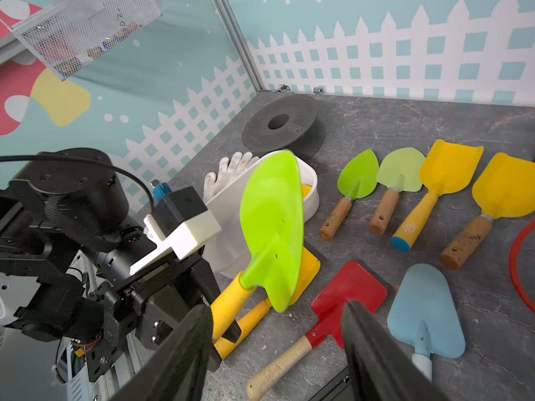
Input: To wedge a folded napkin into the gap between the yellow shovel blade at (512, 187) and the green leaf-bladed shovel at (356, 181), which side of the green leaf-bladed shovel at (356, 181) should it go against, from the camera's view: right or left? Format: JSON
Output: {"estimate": "right"}
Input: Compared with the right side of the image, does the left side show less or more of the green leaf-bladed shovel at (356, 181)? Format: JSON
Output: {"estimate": "less"}
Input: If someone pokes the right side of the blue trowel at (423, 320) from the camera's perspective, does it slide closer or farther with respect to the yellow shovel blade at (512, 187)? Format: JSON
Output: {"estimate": "farther"}
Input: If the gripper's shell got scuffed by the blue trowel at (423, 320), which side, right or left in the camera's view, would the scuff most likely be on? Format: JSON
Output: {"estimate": "right"}
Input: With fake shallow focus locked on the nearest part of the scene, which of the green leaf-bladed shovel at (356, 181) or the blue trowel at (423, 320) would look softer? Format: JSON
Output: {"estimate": "the green leaf-bladed shovel"}
